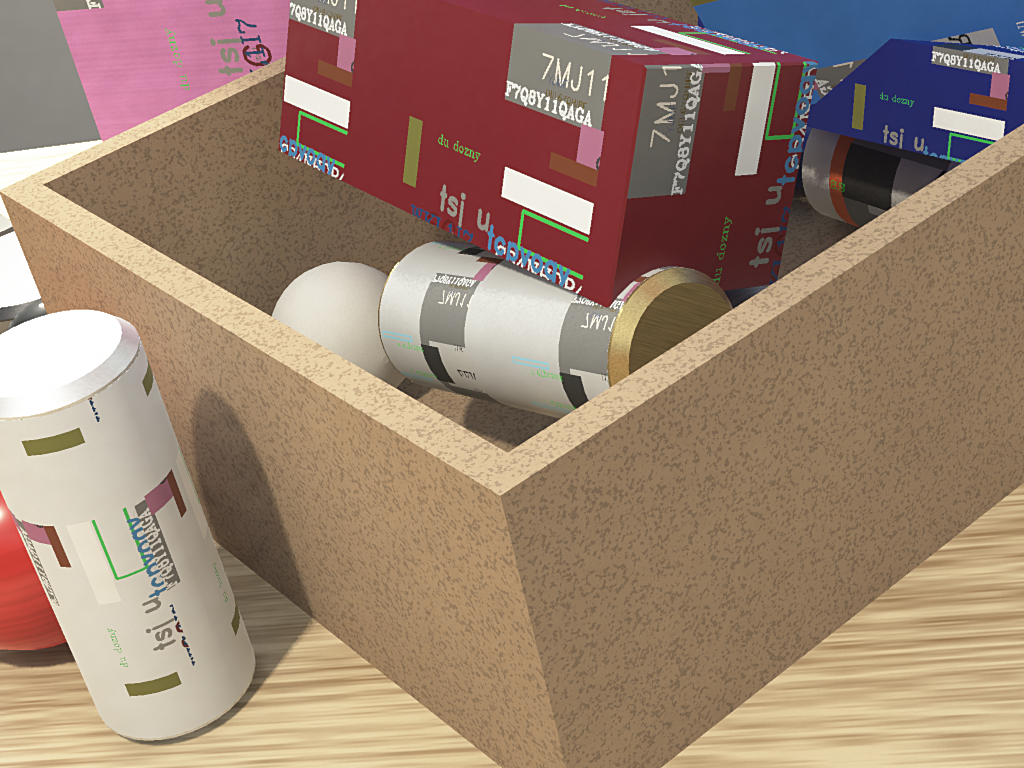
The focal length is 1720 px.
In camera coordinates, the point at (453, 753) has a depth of 52.0 cm.
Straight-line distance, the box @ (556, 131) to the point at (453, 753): 19.0 cm.
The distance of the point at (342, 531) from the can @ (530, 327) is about 8.6 cm.
